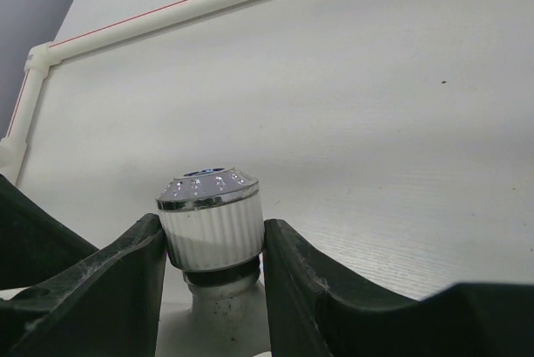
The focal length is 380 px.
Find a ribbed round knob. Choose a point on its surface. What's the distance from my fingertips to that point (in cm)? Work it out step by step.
Where the fingertips would meet: at (215, 228), depth ≈ 14.9 cm
Ribbed round knob: at (210, 213), depth ≈ 12.4 cm
Ahead = object depth - fingertip depth = 12.4 - 14.9 = -2.5 cm
Right of the fingertips ≈ -0.1 cm
Down from the fingertips ≈ -0.8 cm
Distance = √(ahead² + right² + down²) = √((-2.5)² + (-0.1)² + (-0.8)²) = 2.6 cm
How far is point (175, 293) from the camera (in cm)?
36.9
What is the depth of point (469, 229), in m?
0.28
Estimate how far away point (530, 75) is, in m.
0.30
